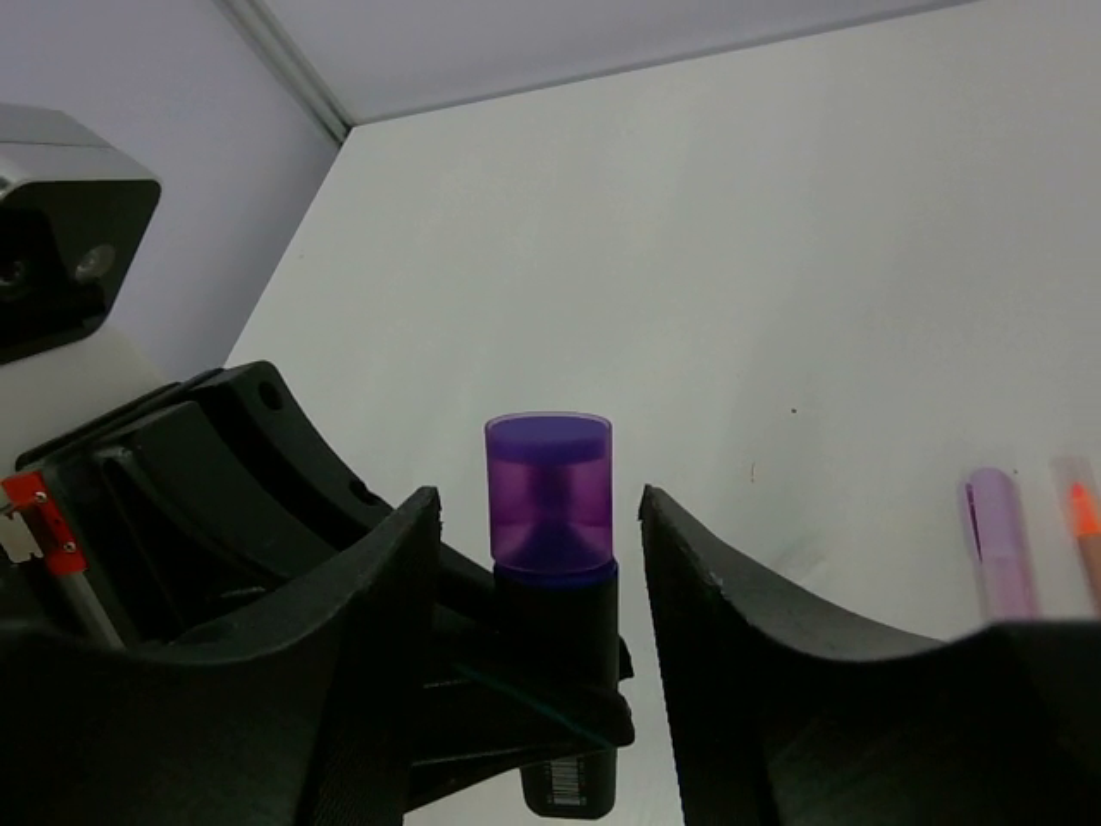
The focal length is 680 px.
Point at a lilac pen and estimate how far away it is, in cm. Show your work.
Position in the image: (998, 548)
Edge pixels: (975, 548), (1025, 539)
Apparent span = √((1025 - 975)² + (548 - 539)²) = 51 px
Actual span ≈ 2.2 cm
Distance from the camera = focal length · actual span / apparent span = 680 · 2.2 / 51 = 29.3 cm
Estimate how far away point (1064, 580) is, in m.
0.303
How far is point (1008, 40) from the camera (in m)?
0.469
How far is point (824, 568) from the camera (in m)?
0.347
